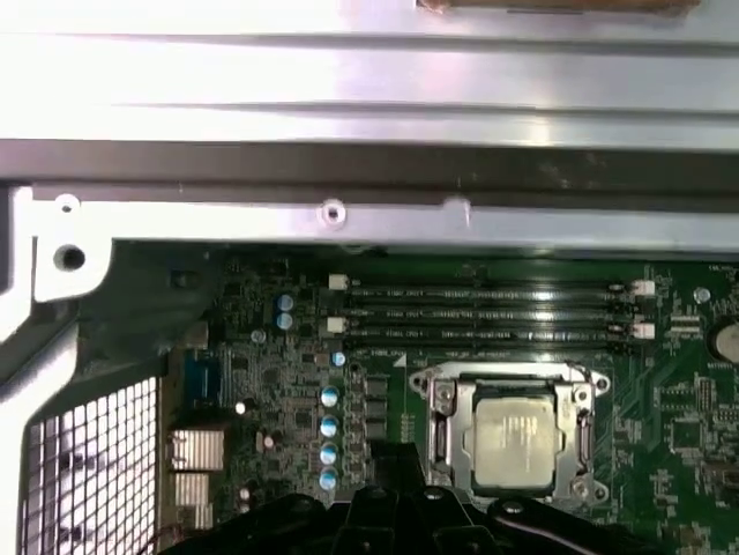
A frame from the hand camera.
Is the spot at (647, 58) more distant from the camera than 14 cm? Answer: yep
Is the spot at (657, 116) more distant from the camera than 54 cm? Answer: nope
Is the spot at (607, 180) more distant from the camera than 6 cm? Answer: yep
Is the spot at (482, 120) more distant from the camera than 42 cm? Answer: nope
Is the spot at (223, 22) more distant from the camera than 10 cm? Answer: yep
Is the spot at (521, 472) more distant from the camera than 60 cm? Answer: nope
